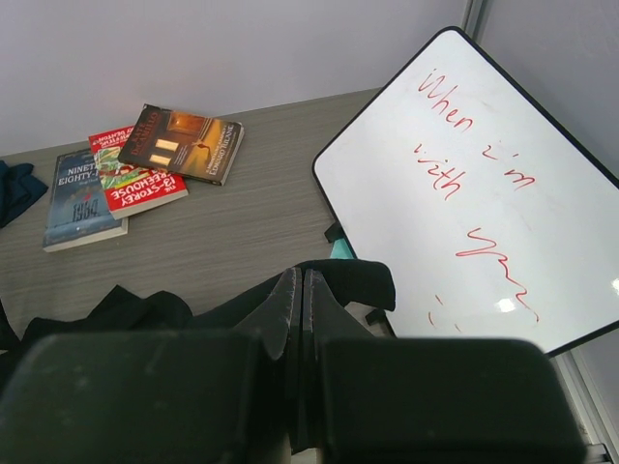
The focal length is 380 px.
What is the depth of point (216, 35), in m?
0.618
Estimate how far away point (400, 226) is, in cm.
50.8
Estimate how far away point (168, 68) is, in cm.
65.6
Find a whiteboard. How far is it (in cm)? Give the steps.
Pixel: (452, 183)
Opposite edges: (359, 113), (588, 337)
Apparent size = sqrt((588 - 359)^2 + (337 - 113)^2) = 320 px
Real size ≈ 41.1 cm
Distance from the camera = focal length * real size / apparent size = 380 * 41.1 / 320 = 48.8 cm
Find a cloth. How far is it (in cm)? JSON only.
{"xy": [22, 188], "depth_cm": 70.7}
